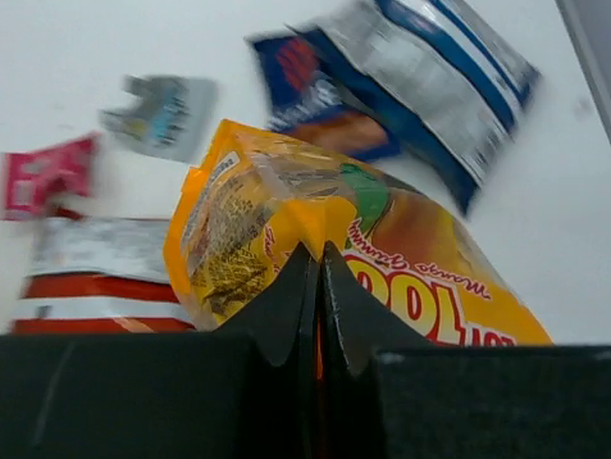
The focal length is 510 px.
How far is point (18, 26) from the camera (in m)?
0.560
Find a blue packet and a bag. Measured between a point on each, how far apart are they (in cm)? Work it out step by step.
Blue packet: pixel (407, 45), depth ≈ 39.6 cm
Bag: pixel (265, 192), depth ≈ 16.1 cm
Offset across the image ≈ 14.0 cm
Depth offset = 39.6 - 16.1 = 23.5 cm
Distance = √(offset across the image² + depth offset²) = √(14.0² + 23.5²) = 27.4 cm
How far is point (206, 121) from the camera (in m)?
0.499
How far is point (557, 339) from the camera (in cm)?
41.2
